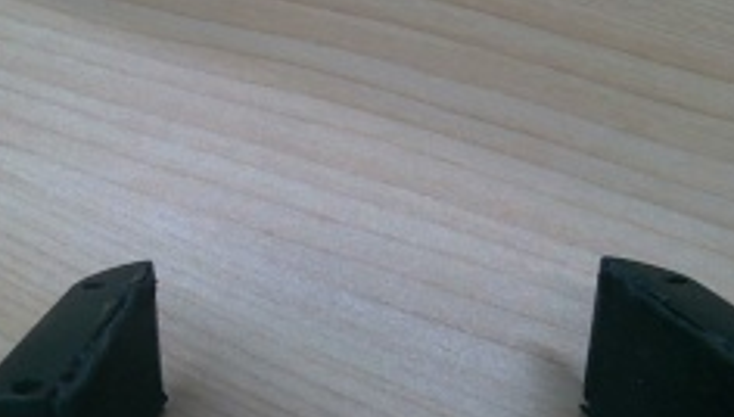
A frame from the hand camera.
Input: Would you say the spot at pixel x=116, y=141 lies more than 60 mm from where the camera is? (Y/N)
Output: Y
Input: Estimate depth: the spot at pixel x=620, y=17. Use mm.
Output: Approx. 156 mm
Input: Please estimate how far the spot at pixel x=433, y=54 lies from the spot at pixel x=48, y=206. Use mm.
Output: Approx. 83 mm
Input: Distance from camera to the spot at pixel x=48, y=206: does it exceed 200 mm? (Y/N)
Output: N
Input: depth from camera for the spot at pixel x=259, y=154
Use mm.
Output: Approx. 130 mm
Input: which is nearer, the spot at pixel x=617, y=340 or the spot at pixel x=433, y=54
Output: The spot at pixel x=617, y=340
